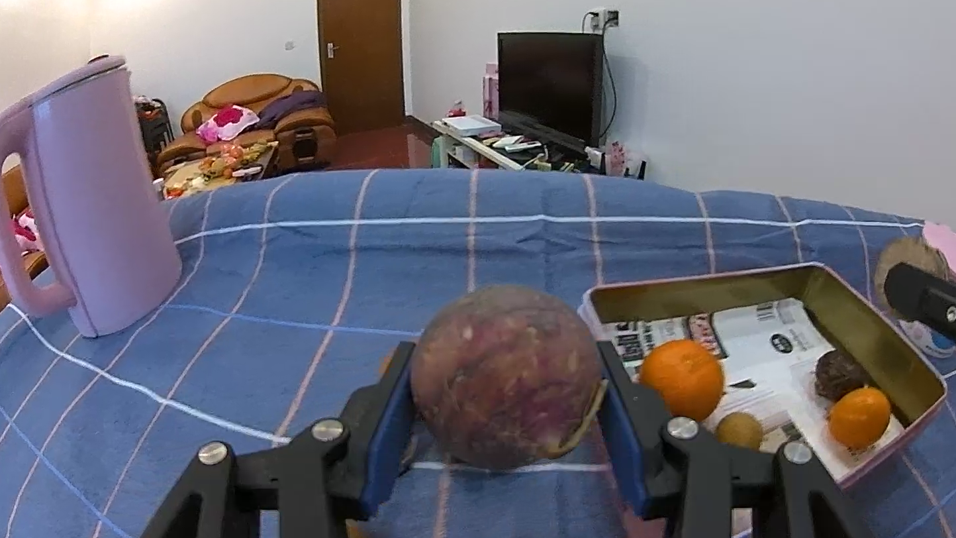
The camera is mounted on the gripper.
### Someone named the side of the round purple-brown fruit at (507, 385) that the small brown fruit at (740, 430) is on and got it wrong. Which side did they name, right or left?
left

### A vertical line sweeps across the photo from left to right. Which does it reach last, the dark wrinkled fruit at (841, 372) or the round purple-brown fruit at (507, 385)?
the dark wrinkled fruit

